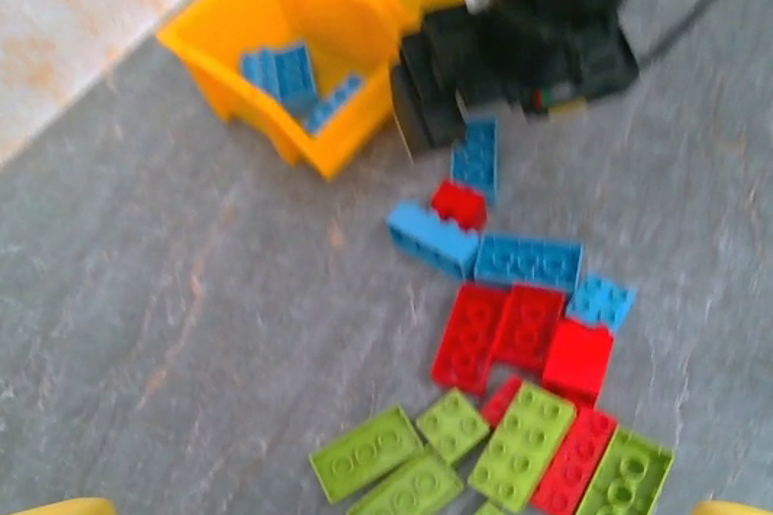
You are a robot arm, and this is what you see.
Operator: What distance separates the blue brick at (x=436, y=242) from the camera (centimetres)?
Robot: 36.9 centimetres
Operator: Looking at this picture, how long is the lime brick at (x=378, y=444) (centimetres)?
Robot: 6.4 centimetres
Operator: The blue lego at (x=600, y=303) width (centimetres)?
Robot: 3.2 centimetres
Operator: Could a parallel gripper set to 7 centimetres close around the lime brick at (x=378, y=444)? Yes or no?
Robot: yes
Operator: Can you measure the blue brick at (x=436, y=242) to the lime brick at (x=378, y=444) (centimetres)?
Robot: 13.3 centimetres
